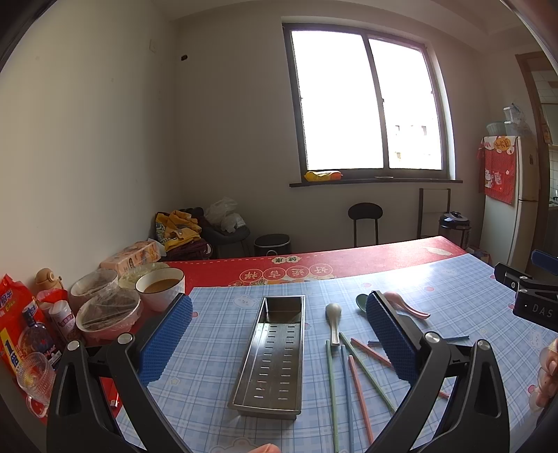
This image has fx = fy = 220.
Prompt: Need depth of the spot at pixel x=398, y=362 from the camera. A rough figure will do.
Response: Depth: 3 inches.

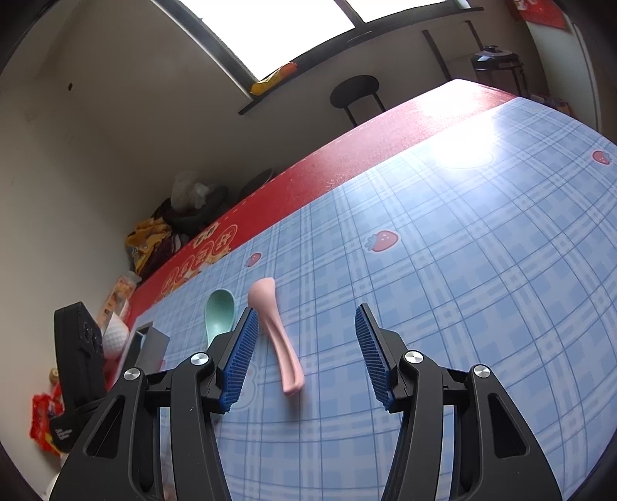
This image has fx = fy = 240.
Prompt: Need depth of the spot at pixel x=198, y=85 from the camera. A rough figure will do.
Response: Depth: 35 inches.

